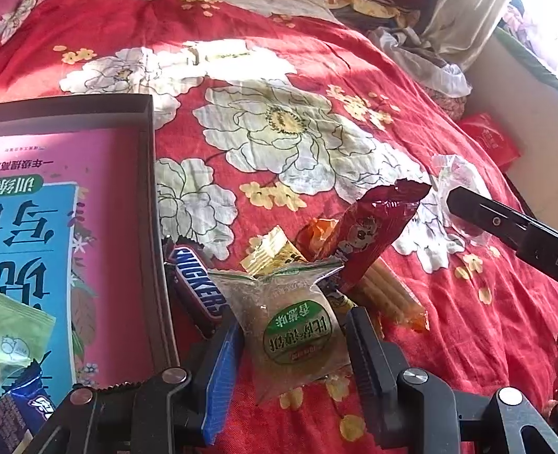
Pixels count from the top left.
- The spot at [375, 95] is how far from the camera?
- About 16.6in.
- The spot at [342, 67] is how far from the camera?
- About 18.3in.
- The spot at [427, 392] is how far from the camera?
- About 2.5in.
